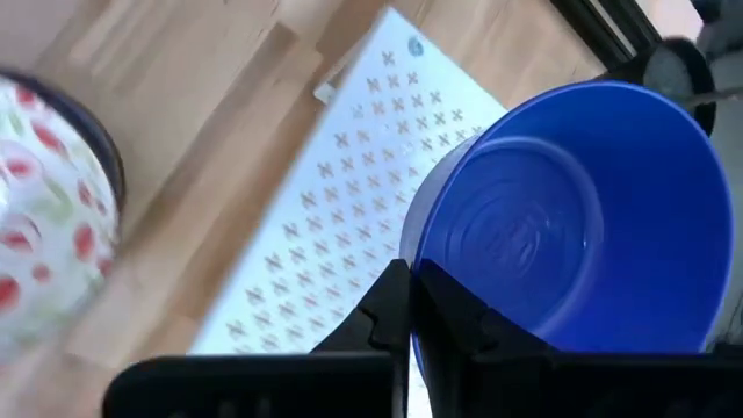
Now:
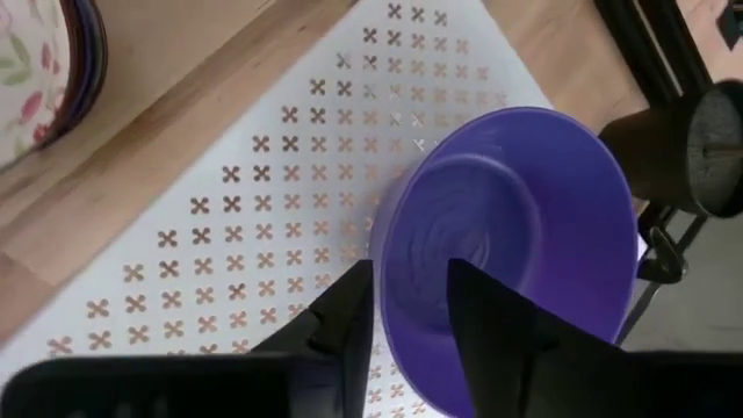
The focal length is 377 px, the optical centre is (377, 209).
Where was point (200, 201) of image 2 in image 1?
[252, 291]
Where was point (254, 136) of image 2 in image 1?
[282, 225]
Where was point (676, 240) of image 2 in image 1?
hidden
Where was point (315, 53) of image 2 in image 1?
[314, 141]
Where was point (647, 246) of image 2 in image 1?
hidden
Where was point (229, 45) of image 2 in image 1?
[216, 116]
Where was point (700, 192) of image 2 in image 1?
hidden
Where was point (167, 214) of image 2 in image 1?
[229, 309]
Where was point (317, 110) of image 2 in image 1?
[327, 188]
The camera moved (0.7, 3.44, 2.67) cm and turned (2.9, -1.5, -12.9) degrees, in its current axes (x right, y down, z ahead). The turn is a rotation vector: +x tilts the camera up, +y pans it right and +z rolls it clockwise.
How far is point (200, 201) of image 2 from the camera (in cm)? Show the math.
Same point in image 1: (252, 291)
Lens distortion: small
Corrected for the turn = (252, 291) rotated by (-2.9, 1.5, 12.9) degrees = (244, 281)
Parallax in y = 281 - 201 = 80 px
Pixels from centre = 281 - 209 = 72 px
Depth = (focal length · move down - pixels from centre · move ahead) / parallax = (377 · 3.44 - 72 · 2.67) / 80 = (1296.88 - 192.24) / 80 = 1104.64 / 80 = 13.8 cm
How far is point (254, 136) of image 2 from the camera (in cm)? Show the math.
Same point in image 1: (282, 225)
Lens distortion: small
Corrected for the turn = (282, 225) rotated by (-2.9, 1.5, 12.9) degrees = (289, 223)
Parallax in y = 223 - 136 = 87 px
Pixels from centre = 223 - 209 = 14 px
Depth = (focal length · move down - pixels from centre · move ahead) / parallax = (377 · 3.44 - 14 · 2.67) / 87 = (1296.88 - 37.38) / 87 = 1259.5 / 87 = 14.5 cm
